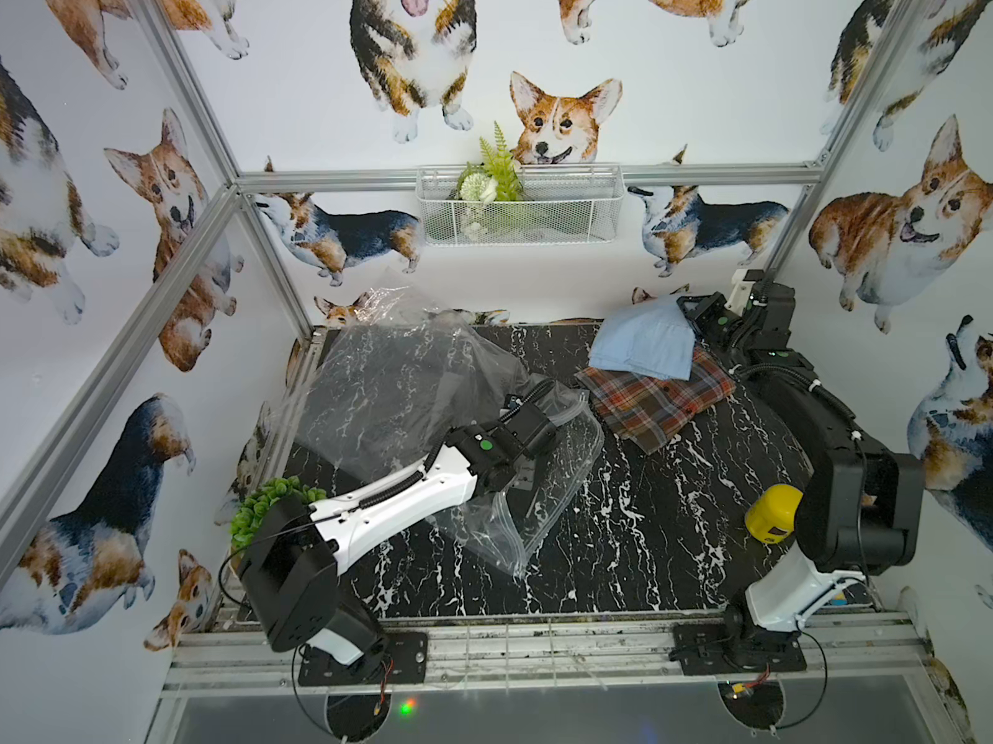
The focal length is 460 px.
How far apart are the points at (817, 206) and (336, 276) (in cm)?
110.1
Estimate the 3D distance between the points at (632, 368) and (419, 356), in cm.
53.7
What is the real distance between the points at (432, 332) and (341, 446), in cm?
37.8
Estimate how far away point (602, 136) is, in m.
0.906
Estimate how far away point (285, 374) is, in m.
1.177
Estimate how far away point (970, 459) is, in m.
0.683
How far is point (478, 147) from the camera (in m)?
0.801
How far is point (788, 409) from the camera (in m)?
0.595
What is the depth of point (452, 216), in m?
0.878
